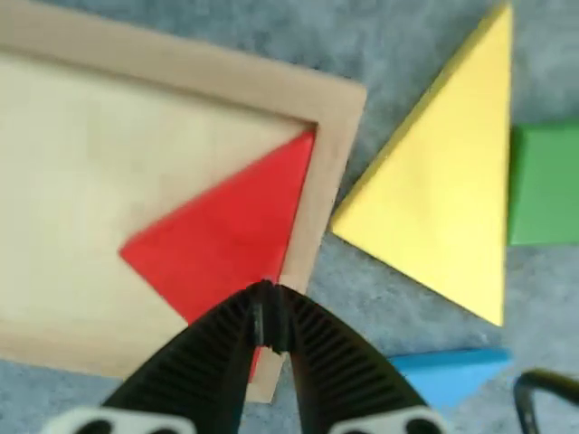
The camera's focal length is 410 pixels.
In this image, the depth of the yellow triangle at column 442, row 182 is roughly 109 millimetres.
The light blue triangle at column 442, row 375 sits 148 millimetres from the camera.
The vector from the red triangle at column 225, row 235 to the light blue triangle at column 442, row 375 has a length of 94 millimetres.
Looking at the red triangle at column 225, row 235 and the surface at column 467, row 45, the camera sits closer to the surface at column 467, row 45.
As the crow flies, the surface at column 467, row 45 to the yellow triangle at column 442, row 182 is 34 millimetres.
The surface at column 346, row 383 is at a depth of 86 millimetres.
